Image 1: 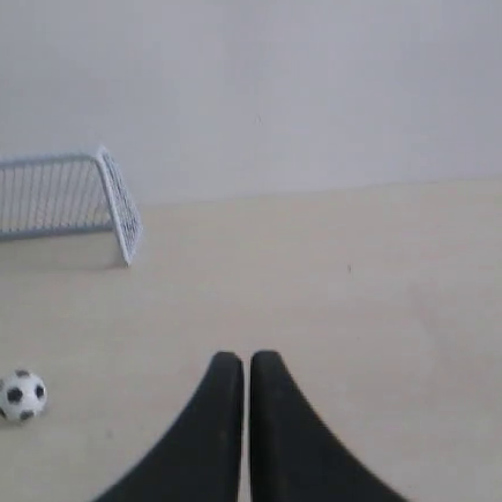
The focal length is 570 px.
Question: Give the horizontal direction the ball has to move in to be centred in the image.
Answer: right

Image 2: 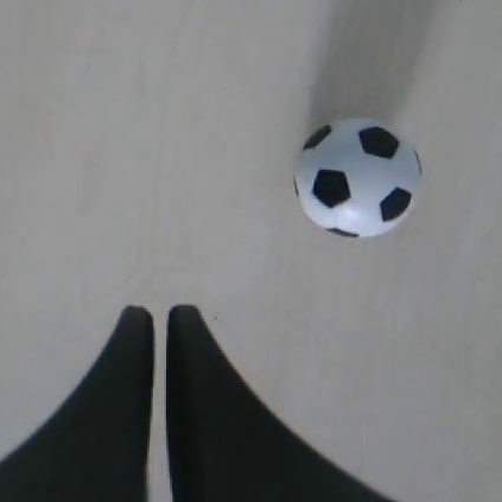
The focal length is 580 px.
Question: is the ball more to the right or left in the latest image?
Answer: right

